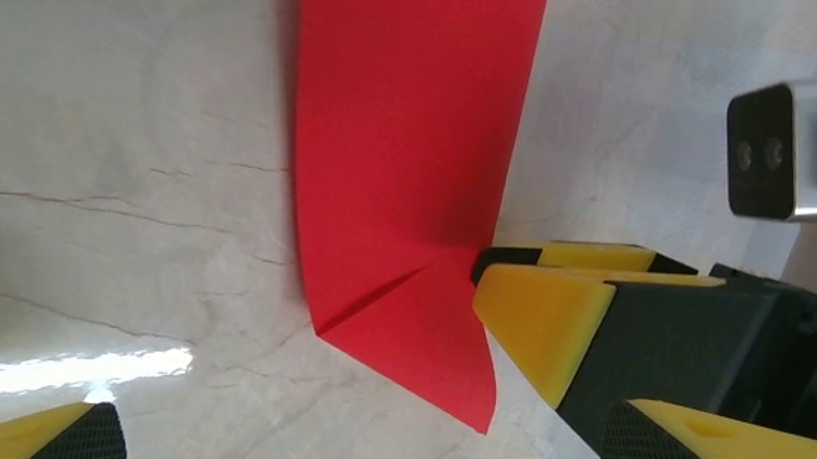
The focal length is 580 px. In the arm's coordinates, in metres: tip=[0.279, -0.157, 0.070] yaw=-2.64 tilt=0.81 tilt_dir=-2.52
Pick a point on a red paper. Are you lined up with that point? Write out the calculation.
Red paper: pixel (421, 18)
Where the gripper would land if it went straight down: (184, 312)
Error right in the picture ≈ 0.073 m
Error up in the picture ≈ 0.059 m
Picture right, in the arm's axes = (cos(yaw), sin(yaw)) = (cos(-2.64), sin(-2.64)) = (-0.877, -0.481)
Picture up, in the arm's axes = (-sin(yaw), cos(yaw)) = (0.481, -0.877)
Move = error right · picture right + error up · picture up = 0.073 · (-0.877, -0.481) + 0.059 · (0.481, -0.877) = (-0.036, -0.087) m
Target = tip + move = (0.279, -0.157) + (-0.036, -0.087) = (0.243, -0.244) m
Length of the move = √((-0.036)² + (-0.087)²) = 0.094 m
Lined up (within 0.02 m)? 0.094 ≥ 0.02, so no
